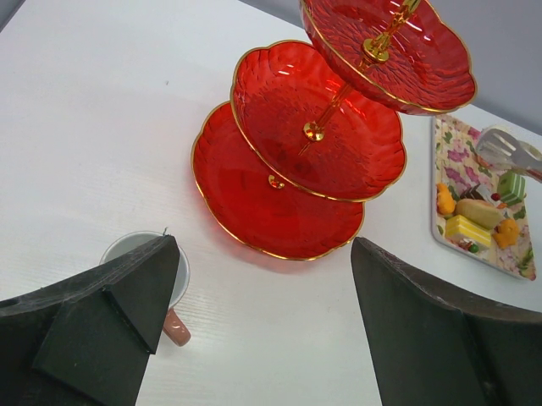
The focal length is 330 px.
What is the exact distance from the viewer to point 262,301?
0.377 metres

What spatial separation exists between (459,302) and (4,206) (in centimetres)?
39.5

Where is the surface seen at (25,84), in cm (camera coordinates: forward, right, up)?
(38.1, -28.9, 14.2)

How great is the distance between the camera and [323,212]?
1.455 ft

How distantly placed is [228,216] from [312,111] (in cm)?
14.9

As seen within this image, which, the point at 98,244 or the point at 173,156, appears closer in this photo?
the point at 98,244

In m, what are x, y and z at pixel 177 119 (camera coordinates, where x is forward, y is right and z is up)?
(0.435, -0.128, 0.114)

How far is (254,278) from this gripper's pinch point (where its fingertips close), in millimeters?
246

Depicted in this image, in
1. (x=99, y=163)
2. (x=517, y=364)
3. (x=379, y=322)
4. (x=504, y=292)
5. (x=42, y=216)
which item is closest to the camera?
(x=517, y=364)

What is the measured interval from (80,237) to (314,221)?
0.269 meters

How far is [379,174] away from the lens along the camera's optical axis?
33.7cm

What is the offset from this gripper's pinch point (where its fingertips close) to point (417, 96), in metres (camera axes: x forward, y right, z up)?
(0.101, 0.113, 0.099)

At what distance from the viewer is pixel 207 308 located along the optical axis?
353 millimetres

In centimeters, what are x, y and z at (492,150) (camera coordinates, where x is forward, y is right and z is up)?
(48.0, 31.9, 8.1)

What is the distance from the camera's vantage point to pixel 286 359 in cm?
36.1

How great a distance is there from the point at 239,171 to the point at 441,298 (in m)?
0.361

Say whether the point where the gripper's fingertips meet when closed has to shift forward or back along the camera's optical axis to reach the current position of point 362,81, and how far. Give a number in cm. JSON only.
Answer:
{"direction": "forward", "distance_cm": 5.6}

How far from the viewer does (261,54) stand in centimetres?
32.9

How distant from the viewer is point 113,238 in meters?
0.347

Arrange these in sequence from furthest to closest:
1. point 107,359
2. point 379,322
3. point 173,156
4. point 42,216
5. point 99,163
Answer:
point 173,156
point 99,163
point 42,216
point 379,322
point 107,359

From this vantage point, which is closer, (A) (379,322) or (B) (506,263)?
(A) (379,322)

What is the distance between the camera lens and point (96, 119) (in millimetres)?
395

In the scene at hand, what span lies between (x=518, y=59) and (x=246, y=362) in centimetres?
75.1

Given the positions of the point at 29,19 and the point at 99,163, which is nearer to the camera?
the point at 99,163

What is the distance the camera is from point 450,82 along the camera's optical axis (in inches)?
10.33

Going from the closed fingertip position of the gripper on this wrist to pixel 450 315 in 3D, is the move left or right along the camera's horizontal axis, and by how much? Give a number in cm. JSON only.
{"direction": "right", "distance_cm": 4.0}

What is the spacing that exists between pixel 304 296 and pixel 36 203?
0.307m
